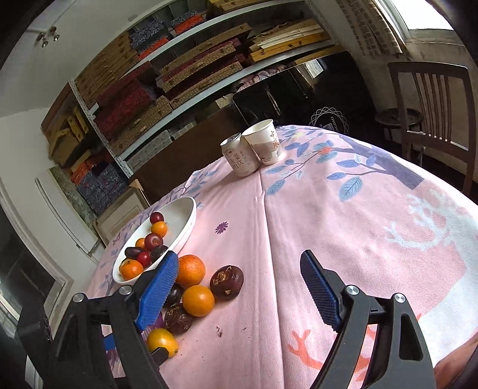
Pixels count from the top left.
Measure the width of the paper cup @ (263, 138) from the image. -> 5.9 centimeters.
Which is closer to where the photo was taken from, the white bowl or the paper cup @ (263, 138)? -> The paper cup.
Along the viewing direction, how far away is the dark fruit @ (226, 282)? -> 18.5 centimeters.
